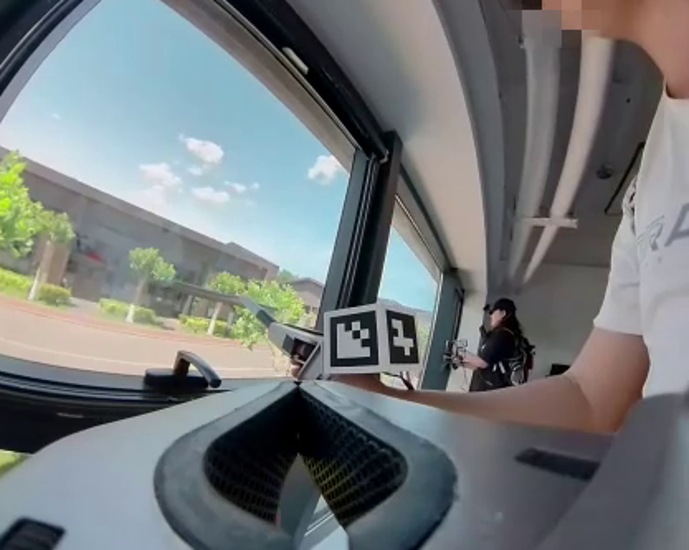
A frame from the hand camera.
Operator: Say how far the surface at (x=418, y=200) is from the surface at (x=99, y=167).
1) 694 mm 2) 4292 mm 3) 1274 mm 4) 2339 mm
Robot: 3
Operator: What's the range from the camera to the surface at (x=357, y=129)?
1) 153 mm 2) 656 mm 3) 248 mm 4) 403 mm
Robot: 2
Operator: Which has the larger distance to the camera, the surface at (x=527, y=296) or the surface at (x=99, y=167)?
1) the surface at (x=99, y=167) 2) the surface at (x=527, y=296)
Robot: 2
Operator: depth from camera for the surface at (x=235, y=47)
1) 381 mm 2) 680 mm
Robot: 1
